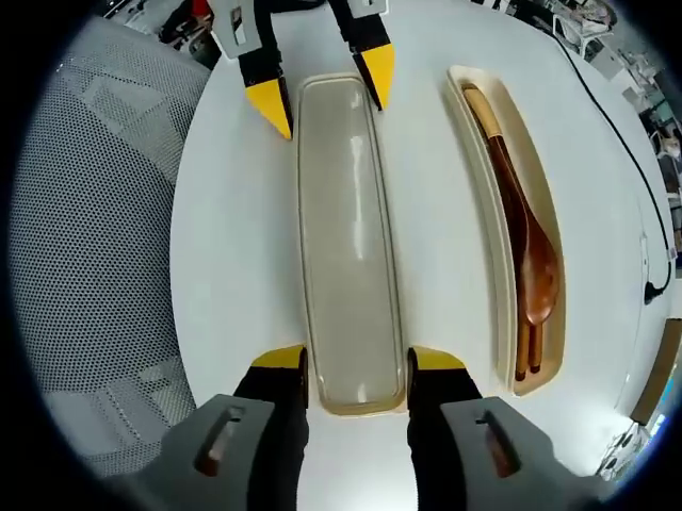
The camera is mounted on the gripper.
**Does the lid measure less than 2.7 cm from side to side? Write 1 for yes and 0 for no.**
0

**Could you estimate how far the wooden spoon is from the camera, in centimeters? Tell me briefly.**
About 10.3 cm.

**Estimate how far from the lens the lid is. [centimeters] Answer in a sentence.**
It's 12.9 cm away.

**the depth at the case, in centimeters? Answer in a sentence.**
The case sits about 12.1 cm away.

